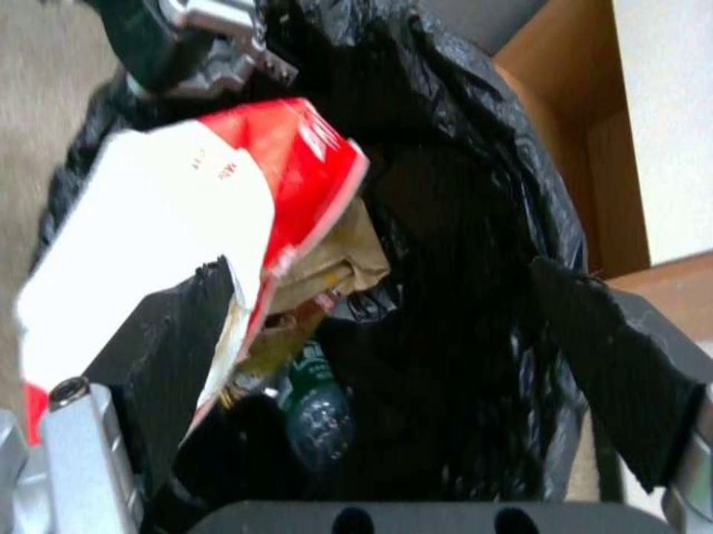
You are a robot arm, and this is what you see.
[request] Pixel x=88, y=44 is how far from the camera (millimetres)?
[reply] About 429 millimetres.
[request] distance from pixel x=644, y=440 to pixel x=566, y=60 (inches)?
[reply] About 30.0 inches.
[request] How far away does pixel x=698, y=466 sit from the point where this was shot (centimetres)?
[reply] About 6.9 centimetres.
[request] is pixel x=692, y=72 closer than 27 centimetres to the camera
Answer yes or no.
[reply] No.
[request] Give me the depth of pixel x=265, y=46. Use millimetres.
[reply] About 218 millimetres.
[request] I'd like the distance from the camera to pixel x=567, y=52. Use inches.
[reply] About 26.3 inches.
